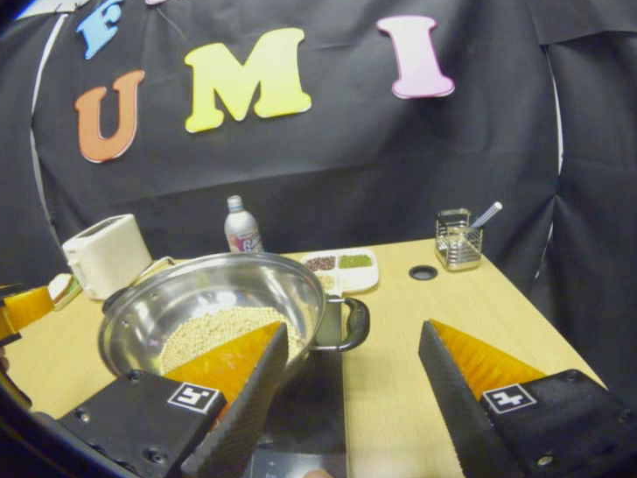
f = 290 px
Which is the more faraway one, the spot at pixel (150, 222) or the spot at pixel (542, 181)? spot at pixel (150, 222)
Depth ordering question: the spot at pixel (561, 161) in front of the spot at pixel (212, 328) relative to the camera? No
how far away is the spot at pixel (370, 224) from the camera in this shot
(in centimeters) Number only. 76.3
